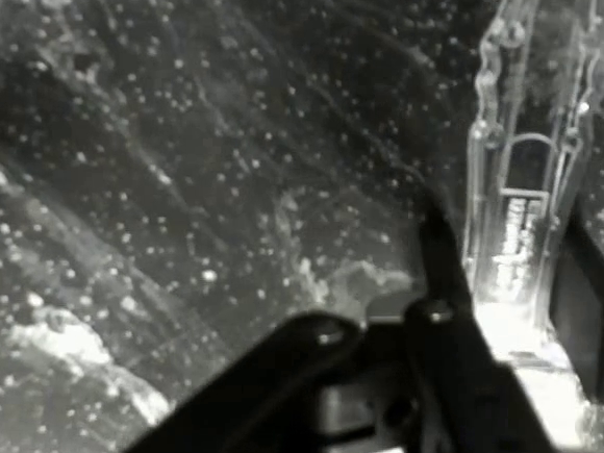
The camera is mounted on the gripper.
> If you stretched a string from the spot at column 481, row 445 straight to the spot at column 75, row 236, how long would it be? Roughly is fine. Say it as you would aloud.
twelve centimetres
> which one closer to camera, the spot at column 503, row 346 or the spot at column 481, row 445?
the spot at column 481, row 445
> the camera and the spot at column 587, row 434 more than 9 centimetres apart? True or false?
true
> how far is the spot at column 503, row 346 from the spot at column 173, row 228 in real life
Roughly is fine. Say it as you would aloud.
eight centimetres
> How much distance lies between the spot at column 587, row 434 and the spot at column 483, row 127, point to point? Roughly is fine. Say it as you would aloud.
nine centimetres
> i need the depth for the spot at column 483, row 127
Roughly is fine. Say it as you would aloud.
sixteen centimetres
